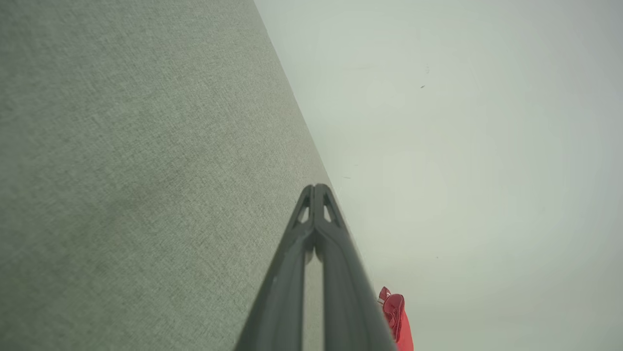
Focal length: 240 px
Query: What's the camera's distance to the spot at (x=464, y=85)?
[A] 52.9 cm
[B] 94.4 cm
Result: [A]
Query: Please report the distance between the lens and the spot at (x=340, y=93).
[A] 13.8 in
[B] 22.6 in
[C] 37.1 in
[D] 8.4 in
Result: [B]
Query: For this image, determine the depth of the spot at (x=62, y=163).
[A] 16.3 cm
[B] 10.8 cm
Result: [B]
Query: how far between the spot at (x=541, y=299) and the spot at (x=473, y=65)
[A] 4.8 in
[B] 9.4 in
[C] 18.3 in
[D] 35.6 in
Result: [D]
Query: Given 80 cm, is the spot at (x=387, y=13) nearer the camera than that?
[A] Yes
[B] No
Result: [A]
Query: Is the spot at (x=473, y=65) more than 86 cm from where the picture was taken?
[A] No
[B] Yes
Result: [A]
